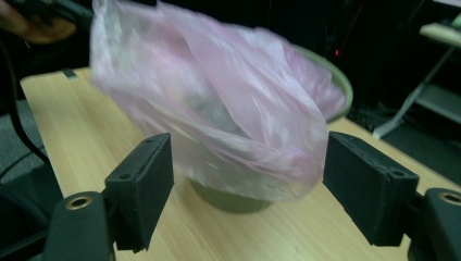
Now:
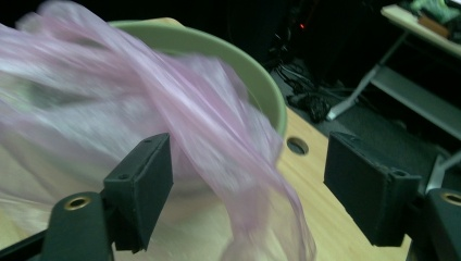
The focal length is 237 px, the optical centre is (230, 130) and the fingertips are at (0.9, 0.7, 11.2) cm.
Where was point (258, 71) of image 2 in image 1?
[314, 59]
